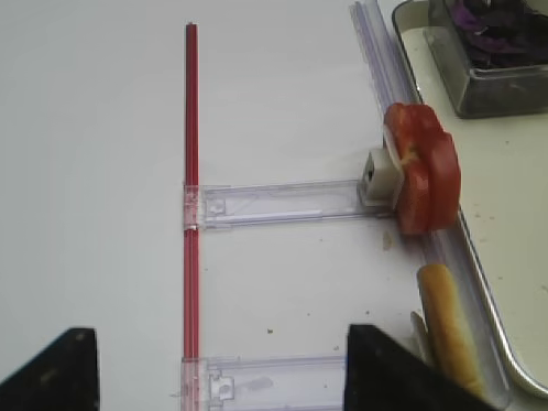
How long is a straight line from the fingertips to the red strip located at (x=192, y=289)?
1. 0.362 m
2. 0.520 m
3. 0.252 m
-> 3. 0.252 m
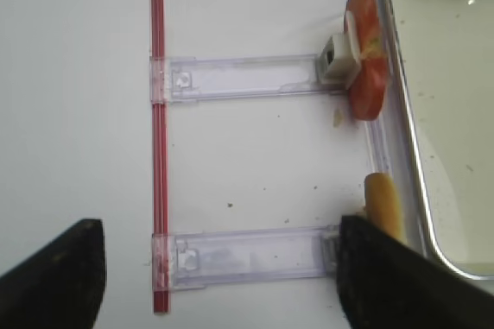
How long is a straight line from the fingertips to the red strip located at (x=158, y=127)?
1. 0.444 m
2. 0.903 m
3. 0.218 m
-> 3. 0.218 m
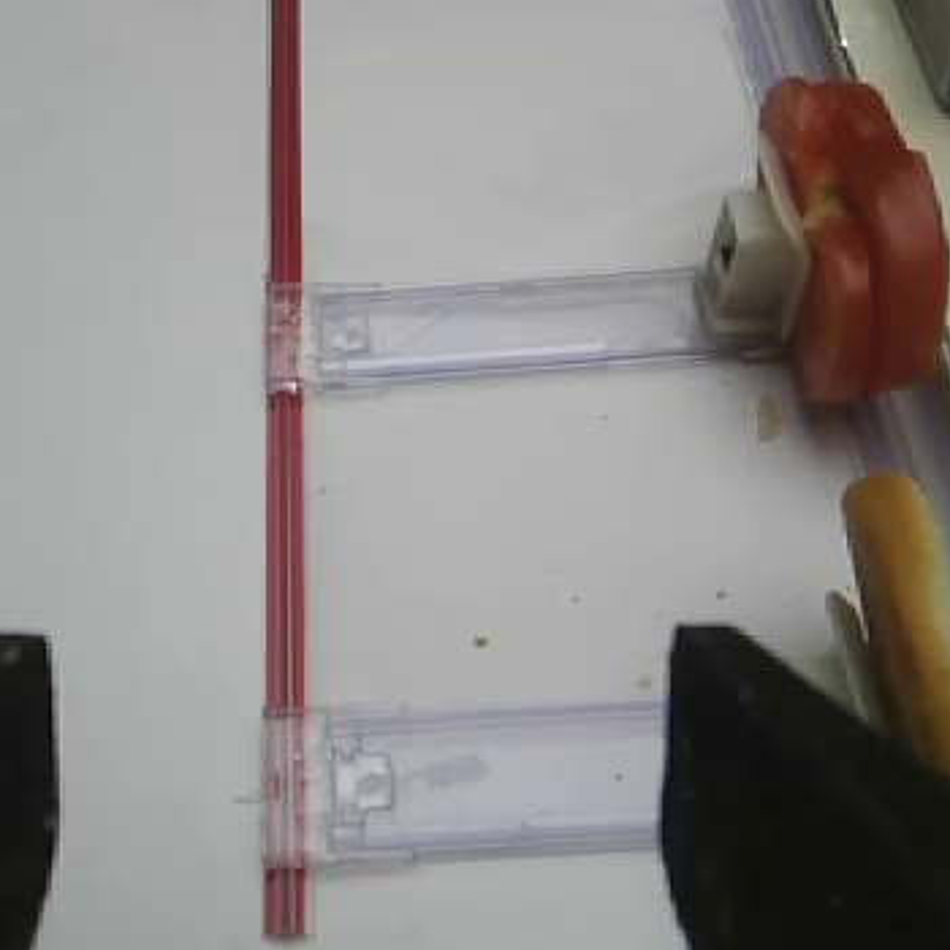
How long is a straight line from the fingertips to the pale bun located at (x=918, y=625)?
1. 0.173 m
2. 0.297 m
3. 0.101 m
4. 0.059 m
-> 1. 0.173 m
